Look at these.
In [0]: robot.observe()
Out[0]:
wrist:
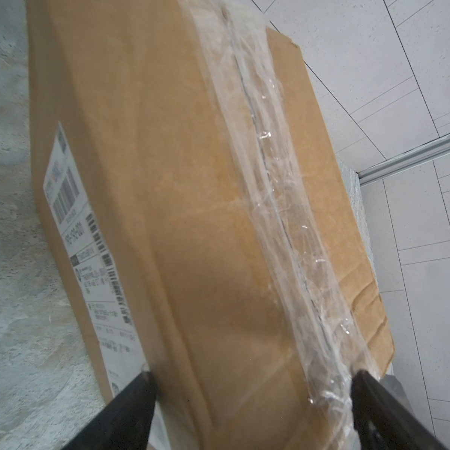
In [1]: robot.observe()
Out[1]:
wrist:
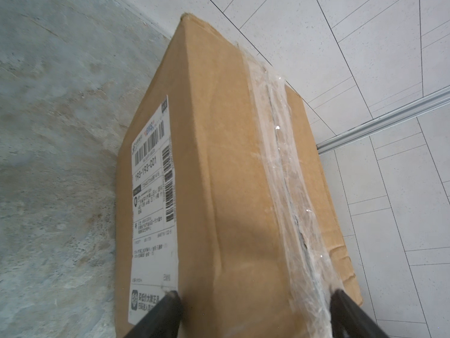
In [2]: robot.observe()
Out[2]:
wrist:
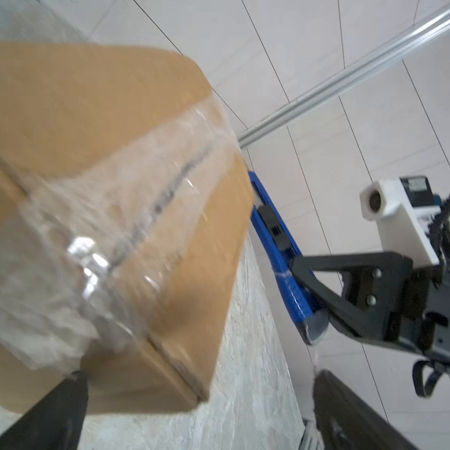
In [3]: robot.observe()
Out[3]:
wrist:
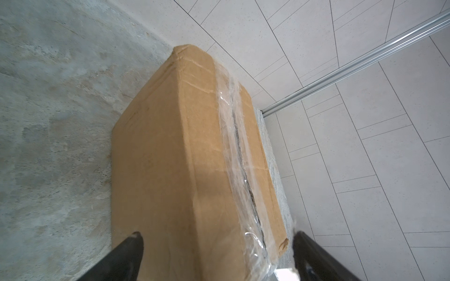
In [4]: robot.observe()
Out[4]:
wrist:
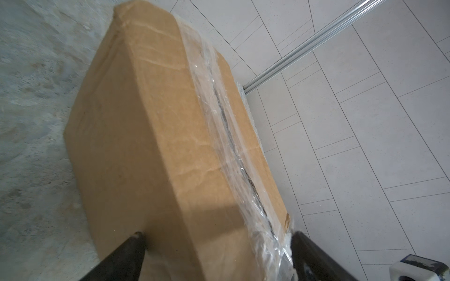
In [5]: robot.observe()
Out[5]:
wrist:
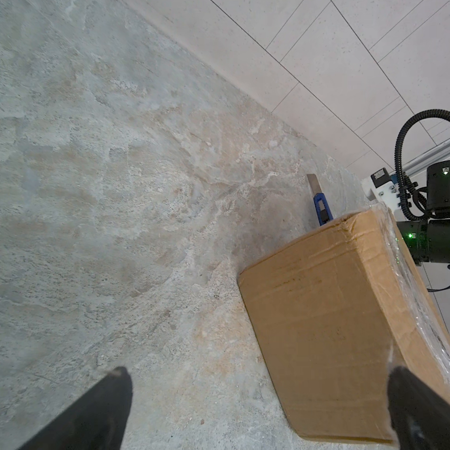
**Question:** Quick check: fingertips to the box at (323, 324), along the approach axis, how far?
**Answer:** 12.3 centimetres

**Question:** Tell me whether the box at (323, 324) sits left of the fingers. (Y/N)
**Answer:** N

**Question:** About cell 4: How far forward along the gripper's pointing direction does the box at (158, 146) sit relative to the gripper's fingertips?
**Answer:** 1.0 centimetres

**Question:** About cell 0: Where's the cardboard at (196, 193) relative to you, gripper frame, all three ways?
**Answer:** left by 1.7 centimetres, up by 6.4 centimetres, forward by 1.8 centimetres

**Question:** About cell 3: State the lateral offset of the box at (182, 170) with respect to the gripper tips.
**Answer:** left by 2.2 centimetres

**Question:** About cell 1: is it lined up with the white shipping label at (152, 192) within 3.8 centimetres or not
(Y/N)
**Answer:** N

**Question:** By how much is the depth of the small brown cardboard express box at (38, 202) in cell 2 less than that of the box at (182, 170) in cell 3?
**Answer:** 3.8 centimetres

